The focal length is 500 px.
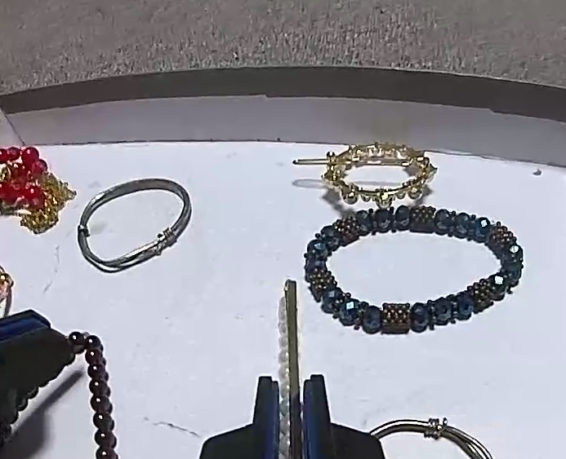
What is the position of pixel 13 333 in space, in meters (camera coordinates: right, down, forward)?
(-0.076, 0.028, 0.124)

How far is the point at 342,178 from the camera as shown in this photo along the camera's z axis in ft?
0.608

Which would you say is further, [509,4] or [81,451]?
[509,4]

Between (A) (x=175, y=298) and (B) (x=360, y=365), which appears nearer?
(B) (x=360, y=365)

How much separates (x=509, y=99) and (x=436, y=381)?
106mm

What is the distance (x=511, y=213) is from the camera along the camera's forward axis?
6.52 inches

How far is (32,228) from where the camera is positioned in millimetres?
201

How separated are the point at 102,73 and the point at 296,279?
0.213m

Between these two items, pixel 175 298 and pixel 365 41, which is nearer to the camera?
pixel 175 298

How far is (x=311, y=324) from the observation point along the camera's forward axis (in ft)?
0.489

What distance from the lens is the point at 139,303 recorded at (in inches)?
6.48

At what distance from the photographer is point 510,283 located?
5.70 inches

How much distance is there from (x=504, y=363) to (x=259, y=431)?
0.076 m

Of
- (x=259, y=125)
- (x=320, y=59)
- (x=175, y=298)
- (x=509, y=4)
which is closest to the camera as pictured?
(x=175, y=298)

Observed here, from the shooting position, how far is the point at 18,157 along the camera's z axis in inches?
8.48

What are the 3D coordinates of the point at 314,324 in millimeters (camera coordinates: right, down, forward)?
(9, 28, 149)

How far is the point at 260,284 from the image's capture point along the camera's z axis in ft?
0.533

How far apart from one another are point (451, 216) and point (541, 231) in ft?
0.109

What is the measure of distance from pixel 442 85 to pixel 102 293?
0.144 meters

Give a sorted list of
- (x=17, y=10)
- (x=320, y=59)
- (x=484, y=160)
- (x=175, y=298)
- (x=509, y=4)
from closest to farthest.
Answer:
(x=175, y=298)
(x=484, y=160)
(x=320, y=59)
(x=509, y=4)
(x=17, y=10)

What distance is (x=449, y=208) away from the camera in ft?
0.563

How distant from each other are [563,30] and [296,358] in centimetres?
27.8

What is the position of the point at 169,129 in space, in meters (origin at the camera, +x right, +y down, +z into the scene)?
(-0.051, -0.046, 0.221)
